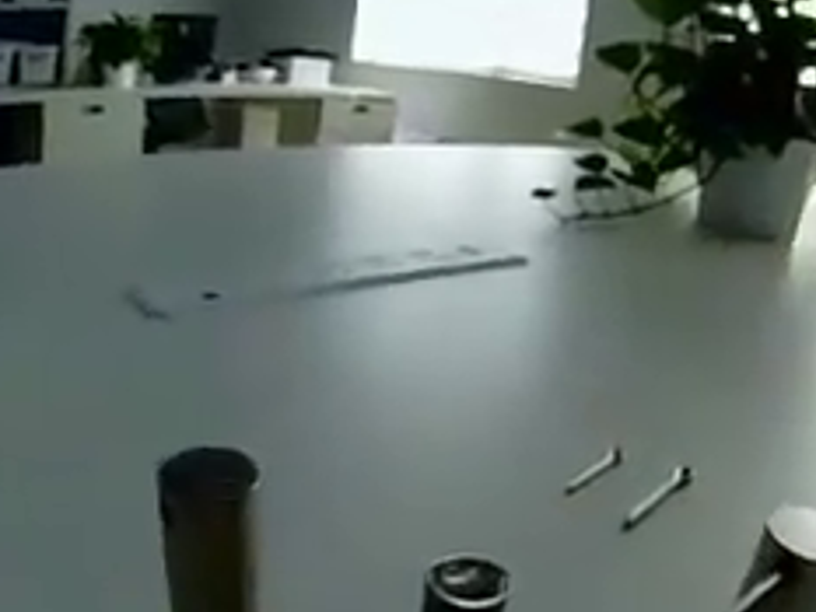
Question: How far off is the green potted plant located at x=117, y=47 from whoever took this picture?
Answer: About 281.8 cm from the camera.

